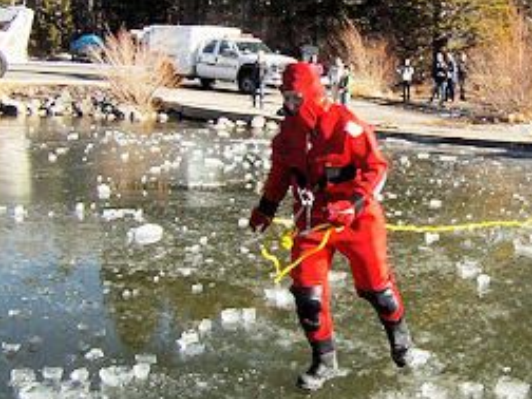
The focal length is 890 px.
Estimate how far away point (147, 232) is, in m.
8.531
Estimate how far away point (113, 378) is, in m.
4.902
